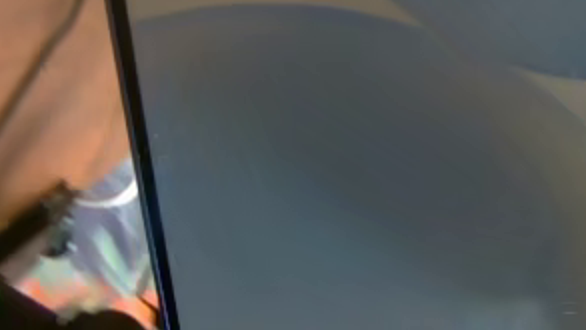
Input: How far from the camera would you say the point at (519, 257) is?
Output: 7.5 centimetres
Input: Range to the point at (545, 85)?
Output: 6.6 centimetres
Input: Given the point at (91, 137) and the point at (537, 203), return the one farther from the camera.
Output: the point at (91, 137)
Input: Depth estimate for the point at (501, 107), please.
Output: 6.8 centimetres
Input: Say whether the point at (447, 181) is located less than 3 centimetres from the camera that shot this. Reply YES or NO.
Output: NO
Input: How long would a straight line from the point at (545, 85) to the point at (501, 107) be?
Output: 0.5 centimetres
Input: Tell me if the point at (419, 63) is nearer to the camera than 2.9 centimetres. Reply YES or NO.
Output: NO
